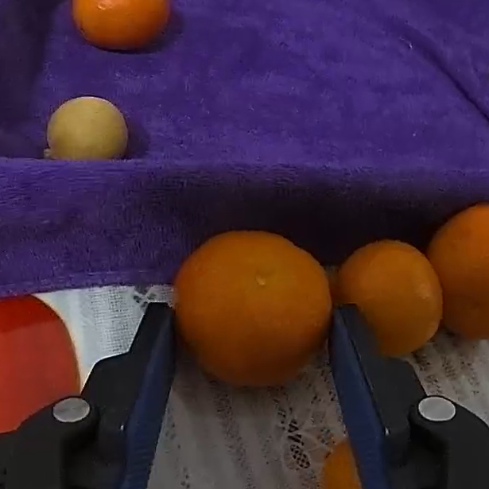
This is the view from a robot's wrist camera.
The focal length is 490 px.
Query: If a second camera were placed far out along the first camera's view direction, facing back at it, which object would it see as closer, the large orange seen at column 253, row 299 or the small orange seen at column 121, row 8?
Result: The small orange.
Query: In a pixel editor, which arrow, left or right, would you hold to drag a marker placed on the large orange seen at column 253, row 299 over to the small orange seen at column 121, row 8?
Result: Left.
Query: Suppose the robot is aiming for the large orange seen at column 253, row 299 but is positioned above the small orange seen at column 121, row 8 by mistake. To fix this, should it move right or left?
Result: Right.
